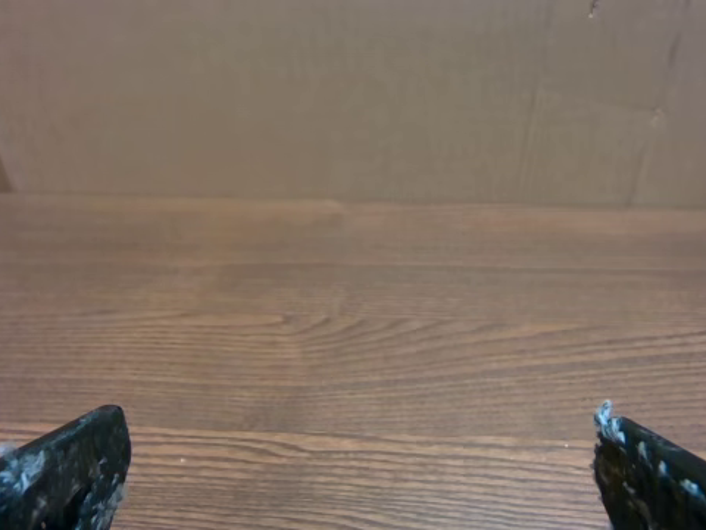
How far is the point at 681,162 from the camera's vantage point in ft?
1.876

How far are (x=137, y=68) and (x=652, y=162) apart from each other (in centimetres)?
63.3

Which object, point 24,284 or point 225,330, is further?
point 24,284

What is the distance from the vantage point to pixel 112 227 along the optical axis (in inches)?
22.04

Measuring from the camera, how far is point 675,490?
7.0 cm

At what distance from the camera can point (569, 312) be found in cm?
40.6

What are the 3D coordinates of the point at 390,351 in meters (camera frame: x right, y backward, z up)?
(0.029, -0.368, -0.066)

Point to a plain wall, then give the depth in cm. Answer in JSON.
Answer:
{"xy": [339, 89], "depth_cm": 56.3}

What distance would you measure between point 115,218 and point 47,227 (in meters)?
0.072

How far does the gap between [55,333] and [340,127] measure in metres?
0.370

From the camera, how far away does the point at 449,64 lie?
1.771 ft

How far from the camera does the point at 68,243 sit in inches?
20.79

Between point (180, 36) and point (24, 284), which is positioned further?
point (180, 36)

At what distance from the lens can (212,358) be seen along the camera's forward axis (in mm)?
363

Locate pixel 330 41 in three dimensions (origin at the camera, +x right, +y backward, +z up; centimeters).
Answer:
(-2.5, -53.8, 25.1)

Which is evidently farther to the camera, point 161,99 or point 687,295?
point 161,99

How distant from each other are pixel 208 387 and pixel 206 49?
1.319 ft

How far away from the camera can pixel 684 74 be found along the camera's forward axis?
524 mm
